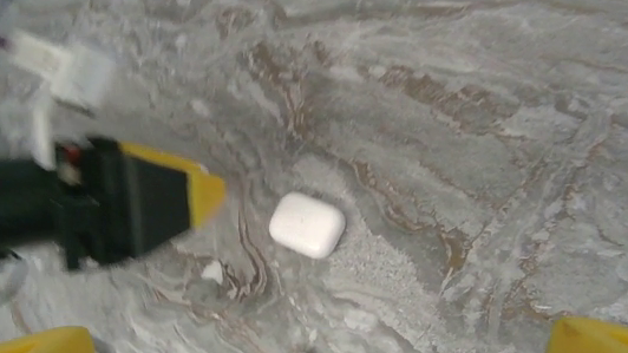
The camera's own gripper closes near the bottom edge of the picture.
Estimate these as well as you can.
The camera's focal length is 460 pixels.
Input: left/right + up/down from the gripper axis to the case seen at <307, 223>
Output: Left: 6 mm, down: 121 mm
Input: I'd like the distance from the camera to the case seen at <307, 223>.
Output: 363 mm
